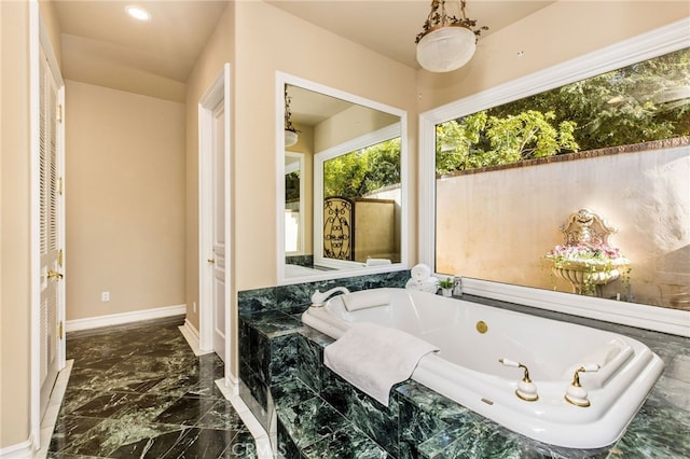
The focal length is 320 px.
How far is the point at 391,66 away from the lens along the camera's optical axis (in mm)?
2988

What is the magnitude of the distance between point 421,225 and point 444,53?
164cm

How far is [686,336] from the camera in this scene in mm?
1755

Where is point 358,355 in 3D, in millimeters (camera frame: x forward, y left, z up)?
(1470, -62, -578)

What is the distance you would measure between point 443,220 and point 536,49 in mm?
1524

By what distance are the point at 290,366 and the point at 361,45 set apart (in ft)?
8.48

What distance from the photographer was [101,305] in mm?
3742

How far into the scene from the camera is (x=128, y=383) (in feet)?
7.84

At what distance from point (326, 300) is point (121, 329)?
9.05 ft

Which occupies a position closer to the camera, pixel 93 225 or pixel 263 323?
pixel 263 323

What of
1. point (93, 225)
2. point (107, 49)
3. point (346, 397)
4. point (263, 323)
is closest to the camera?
point (346, 397)

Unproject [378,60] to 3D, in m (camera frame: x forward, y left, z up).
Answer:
(2.89, -0.31, 1.53)

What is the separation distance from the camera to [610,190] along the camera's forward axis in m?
2.10

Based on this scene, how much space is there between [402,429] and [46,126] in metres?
2.76

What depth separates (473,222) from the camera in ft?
9.49

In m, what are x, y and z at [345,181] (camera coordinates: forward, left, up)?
(2.79, 0.00, 0.42)

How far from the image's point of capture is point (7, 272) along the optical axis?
5.20ft

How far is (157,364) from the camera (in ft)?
8.84

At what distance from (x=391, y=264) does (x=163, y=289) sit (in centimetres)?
301

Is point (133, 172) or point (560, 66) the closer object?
point (560, 66)

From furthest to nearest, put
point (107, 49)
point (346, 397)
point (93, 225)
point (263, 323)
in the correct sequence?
point (93, 225)
point (107, 49)
point (263, 323)
point (346, 397)

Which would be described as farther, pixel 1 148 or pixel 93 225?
pixel 93 225

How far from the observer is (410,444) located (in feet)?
3.77
